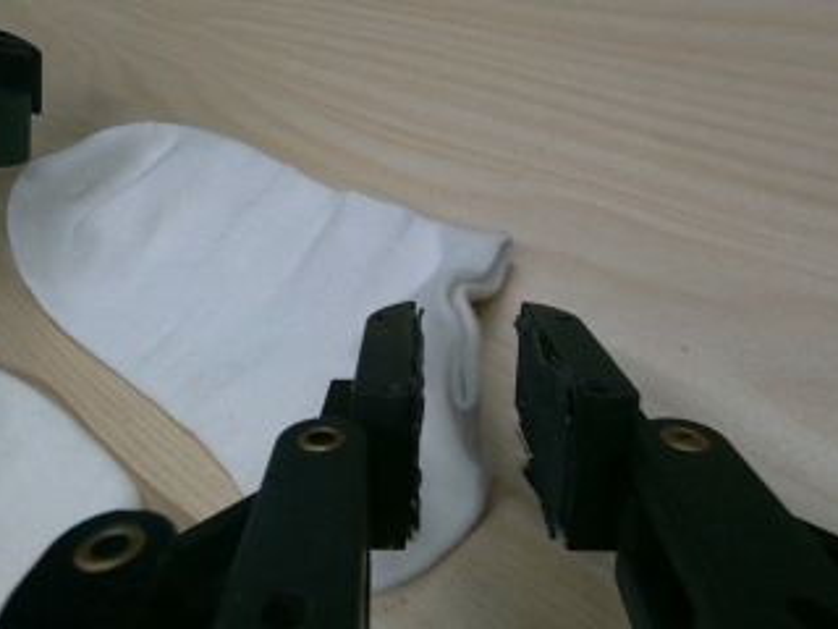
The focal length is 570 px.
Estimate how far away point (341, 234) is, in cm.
16.5
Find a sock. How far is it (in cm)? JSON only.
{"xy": [213, 268], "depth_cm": 17.2}
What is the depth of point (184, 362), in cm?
15.9
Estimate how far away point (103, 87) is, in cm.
24.0
